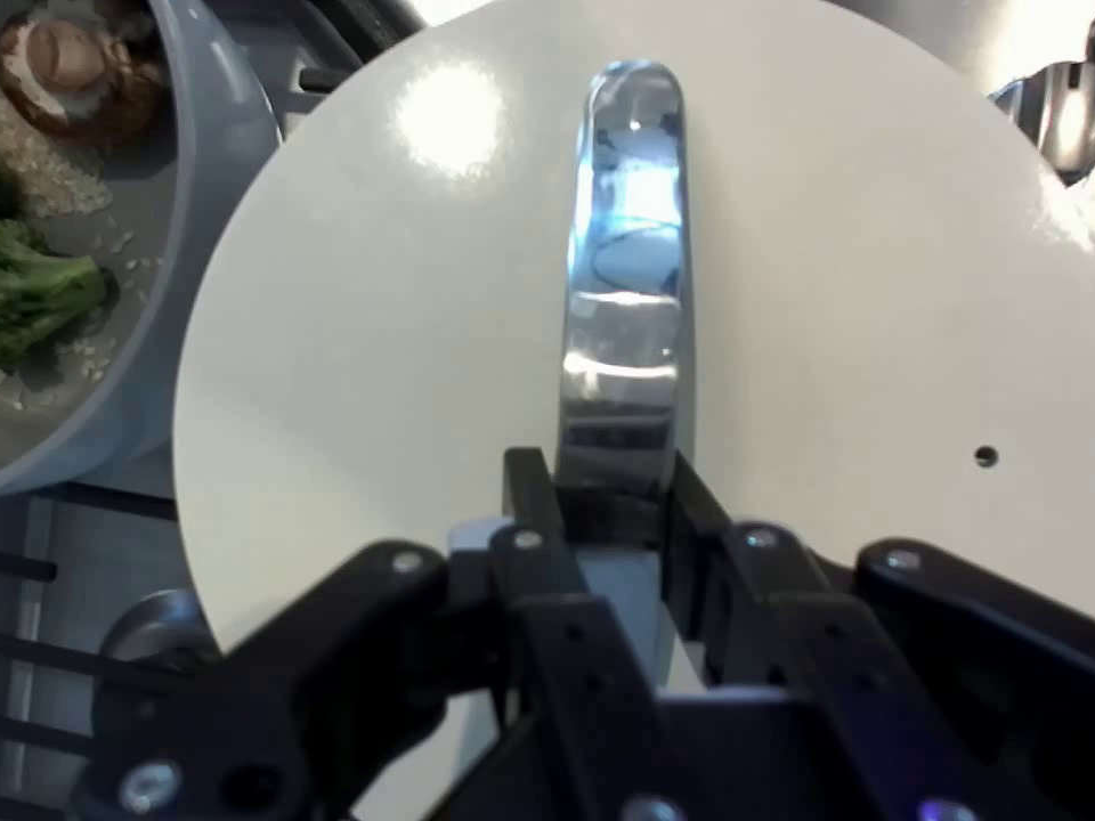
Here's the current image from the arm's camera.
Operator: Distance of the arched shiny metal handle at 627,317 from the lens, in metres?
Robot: 0.148 m.
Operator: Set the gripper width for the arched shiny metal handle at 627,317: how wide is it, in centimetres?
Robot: 2.1 cm.
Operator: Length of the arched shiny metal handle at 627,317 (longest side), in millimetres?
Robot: 81 mm.
